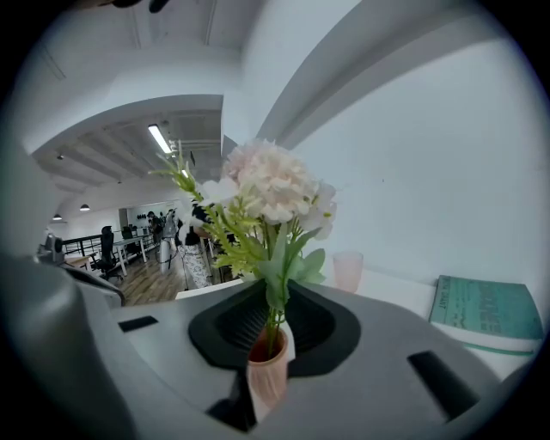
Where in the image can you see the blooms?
(270, 186)

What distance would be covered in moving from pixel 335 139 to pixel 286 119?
1.120ft

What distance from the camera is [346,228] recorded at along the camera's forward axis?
18.04 inches

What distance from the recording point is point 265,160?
9.8 centimetres

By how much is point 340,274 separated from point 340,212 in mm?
248

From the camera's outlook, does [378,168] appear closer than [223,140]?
Yes

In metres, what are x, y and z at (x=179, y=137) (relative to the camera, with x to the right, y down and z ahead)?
(-2.339, -1.952, 2.415)

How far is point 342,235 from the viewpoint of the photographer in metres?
0.480

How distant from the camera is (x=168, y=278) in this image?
77.34 inches

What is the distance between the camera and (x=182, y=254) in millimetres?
1233

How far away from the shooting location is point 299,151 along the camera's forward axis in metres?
0.629

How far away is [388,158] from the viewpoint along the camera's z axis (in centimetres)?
27.8

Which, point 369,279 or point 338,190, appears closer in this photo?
point 369,279

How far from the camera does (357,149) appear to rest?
13.99 inches

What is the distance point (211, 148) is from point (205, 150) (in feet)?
0.764

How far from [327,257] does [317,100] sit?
0.696m

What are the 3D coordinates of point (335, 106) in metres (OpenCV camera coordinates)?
(0.227, -0.425, 0.373)

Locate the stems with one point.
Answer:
(271, 314)

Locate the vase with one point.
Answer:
[268, 369]

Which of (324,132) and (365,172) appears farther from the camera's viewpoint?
(324,132)
